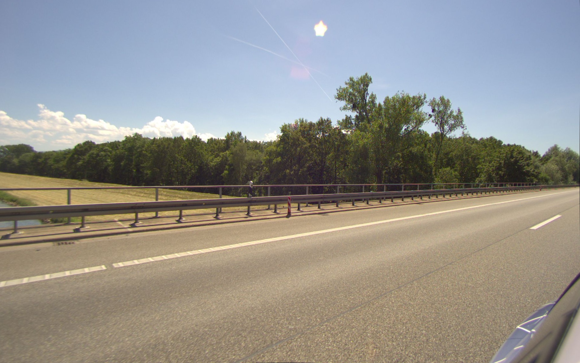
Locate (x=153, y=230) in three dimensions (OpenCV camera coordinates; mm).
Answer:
(-3644, 1378, 8261)

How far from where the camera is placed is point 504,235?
794 centimetres

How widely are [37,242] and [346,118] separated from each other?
76507 millimetres

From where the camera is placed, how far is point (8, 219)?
22.3ft

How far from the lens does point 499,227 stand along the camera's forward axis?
9212mm

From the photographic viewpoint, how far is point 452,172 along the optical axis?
78969mm

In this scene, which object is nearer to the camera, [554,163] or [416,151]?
[416,151]

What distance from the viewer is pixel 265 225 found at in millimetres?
9369

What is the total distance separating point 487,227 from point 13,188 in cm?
1333

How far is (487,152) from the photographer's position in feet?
260

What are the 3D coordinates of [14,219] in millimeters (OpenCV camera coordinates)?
(-6208, 908, 6862)

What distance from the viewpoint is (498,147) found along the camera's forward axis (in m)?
79.8

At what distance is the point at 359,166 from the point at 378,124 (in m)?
16.5

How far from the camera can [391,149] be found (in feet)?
218

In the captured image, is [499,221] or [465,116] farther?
[465,116]

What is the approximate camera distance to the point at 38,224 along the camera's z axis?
8086 millimetres

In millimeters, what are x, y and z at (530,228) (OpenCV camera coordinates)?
(7406, 1458, 9069)

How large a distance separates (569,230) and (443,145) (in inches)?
3108

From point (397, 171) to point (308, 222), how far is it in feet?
214

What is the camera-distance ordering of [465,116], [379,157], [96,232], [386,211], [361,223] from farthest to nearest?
[465,116]
[379,157]
[386,211]
[361,223]
[96,232]

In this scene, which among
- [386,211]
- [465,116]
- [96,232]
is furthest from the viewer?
[465,116]

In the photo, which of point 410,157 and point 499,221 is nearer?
point 499,221

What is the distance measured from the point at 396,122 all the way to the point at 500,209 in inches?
2196
